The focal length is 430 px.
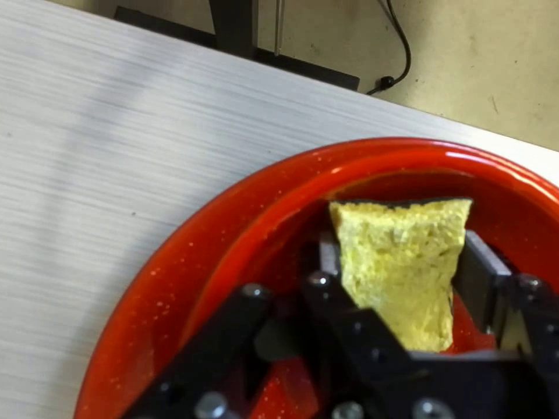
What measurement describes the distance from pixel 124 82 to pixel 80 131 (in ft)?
0.094

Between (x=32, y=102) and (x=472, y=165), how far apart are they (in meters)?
0.182

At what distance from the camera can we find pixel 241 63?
0.196 metres

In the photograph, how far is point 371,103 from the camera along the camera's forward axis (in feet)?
0.650

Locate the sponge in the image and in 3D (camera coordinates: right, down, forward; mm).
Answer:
[402, 267], at (43, 20, 147)

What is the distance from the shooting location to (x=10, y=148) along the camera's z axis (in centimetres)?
18.9

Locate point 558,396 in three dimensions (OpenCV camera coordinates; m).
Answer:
(0.049, 0.033, 0.072)

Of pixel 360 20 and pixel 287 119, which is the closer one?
pixel 287 119

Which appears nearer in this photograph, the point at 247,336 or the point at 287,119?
the point at 247,336

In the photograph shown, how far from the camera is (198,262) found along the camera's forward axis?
0.542 ft

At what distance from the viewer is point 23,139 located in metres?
0.189

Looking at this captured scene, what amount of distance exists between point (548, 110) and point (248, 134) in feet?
4.365

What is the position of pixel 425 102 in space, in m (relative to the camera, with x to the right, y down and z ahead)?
(0.420, -0.309, 1.195)

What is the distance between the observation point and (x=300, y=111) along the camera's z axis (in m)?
0.196

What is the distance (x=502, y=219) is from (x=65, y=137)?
0.188m

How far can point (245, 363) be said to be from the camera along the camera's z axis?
0.104m

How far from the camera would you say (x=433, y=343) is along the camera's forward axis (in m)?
0.151
